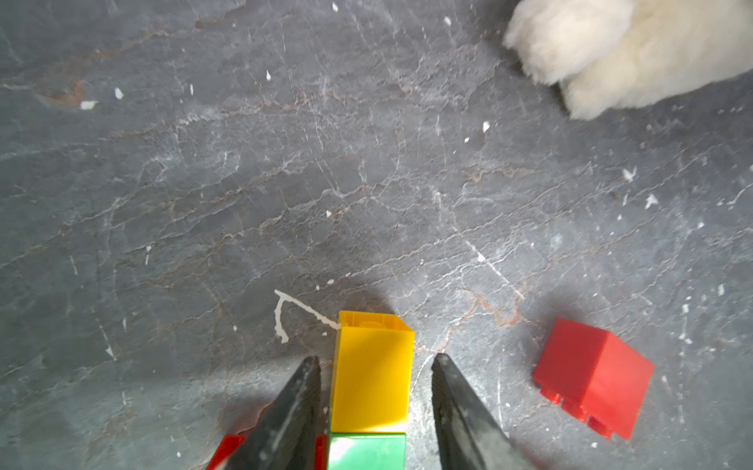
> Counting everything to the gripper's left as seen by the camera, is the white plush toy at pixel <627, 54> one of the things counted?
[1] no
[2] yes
1
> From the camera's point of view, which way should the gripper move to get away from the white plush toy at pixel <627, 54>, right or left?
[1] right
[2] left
2
